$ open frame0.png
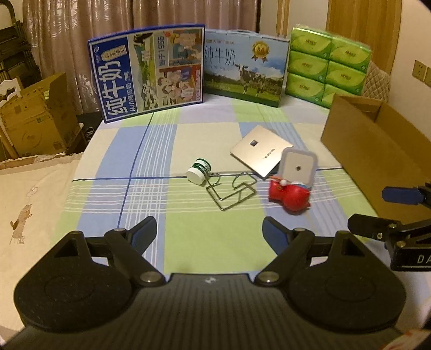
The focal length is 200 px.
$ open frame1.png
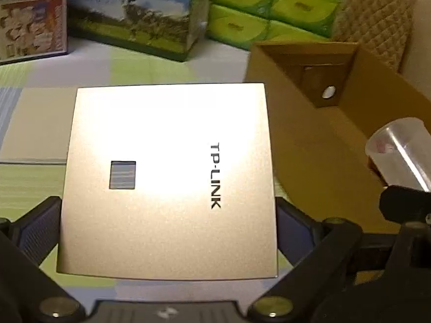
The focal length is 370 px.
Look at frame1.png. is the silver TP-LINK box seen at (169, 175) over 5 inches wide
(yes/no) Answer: no
